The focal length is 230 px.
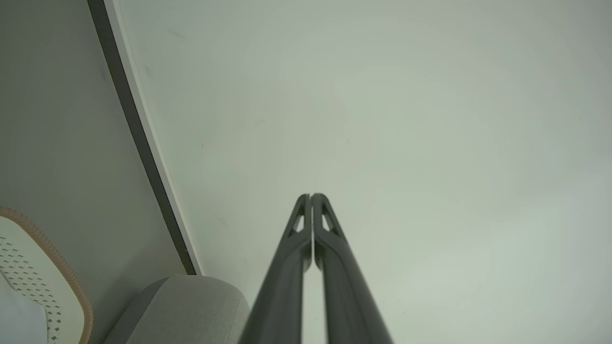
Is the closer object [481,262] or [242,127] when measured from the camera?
[242,127]

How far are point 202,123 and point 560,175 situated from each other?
1.051 meters

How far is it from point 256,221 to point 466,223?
70.6 cm

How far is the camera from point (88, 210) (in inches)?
20.56

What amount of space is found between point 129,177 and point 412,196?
0.834 m

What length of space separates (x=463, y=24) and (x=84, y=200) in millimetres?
940

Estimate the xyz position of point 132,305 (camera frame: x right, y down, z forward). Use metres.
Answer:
(-0.491, 0.350, 0.634)

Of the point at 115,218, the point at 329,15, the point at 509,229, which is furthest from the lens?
the point at 509,229

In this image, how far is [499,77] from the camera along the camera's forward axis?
0.549 m

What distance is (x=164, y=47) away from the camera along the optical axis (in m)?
0.541

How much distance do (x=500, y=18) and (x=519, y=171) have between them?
0.425 metres

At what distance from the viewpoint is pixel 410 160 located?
2.191 feet

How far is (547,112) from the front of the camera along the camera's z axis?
58.0 cm

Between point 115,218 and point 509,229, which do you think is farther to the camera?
point 509,229

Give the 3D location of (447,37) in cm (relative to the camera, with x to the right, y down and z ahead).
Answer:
(31.8, -32.8, 51.5)

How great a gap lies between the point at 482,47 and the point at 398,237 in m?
0.589

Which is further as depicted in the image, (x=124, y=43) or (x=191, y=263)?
(x=191, y=263)

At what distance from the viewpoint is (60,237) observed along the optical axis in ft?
1.495

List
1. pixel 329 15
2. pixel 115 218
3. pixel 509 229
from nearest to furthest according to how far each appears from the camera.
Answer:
pixel 329 15
pixel 115 218
pixel 509 229

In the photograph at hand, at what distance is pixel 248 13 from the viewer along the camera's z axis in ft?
1.661

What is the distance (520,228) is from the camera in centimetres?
76.9

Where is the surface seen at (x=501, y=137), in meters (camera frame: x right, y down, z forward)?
(0.531, -0.120, 0.622)

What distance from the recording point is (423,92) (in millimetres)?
577
